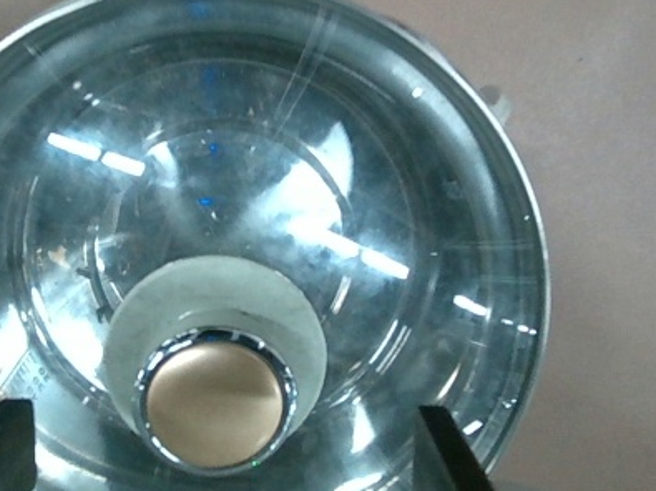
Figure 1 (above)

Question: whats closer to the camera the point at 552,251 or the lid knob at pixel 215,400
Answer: Checking the point at 552,251 against the lid knob at pixel 215,400, the one with less depth is the lid knob at pixel 215,400.

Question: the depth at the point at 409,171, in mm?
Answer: Seen from the camera, the point at 409,171 lies at a depth of 277 millimetres.

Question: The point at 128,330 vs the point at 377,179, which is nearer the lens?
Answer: Of the point at 128,330 and the point at 377,179, the lower depth value goes to the point at 128,330.

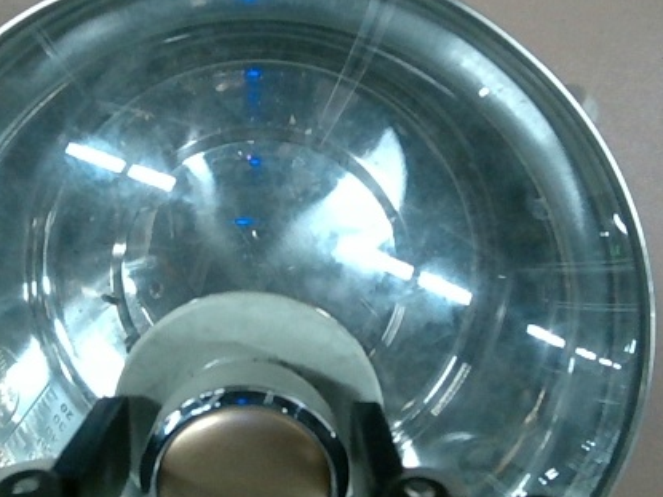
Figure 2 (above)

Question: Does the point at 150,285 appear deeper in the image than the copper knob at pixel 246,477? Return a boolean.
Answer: True

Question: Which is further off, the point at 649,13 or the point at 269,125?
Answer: Between the point at 649,13 and the point at 269,125, the object deeper in the scene is the point at 649,13.

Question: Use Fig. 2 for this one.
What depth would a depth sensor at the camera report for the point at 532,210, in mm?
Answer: Along the camera's viewing axis, the point at 532,210 is 205 millimetres out.

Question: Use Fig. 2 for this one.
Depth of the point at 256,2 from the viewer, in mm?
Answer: The point at 256,2 sits 170 millimetres from the camera.

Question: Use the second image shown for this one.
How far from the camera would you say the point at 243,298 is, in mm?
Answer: The distance between the camera and the point at 243,298 comes out to 149 millimetres.

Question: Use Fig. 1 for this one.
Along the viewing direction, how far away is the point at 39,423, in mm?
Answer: The point at 39,423 sits 256 millimetres from the camera.

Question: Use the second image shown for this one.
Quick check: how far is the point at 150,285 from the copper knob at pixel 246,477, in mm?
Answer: The 3D distance between the point at 150,285 and the copper knob at pixel 246,477 comes to 131 millimetres.

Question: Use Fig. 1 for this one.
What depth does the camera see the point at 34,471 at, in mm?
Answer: The z-distance from the camera to the point at 34,471 is 151 millimetres.

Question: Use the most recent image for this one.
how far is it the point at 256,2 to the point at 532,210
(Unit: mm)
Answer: Straight-line distance, the point at 256,2 to the point at 532,210: 109 millimetres.

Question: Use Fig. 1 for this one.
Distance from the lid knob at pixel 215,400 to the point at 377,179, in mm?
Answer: The vector from the point at 377,179 to the lid knob at pixel 215,400 has a length of 151 millimetres.

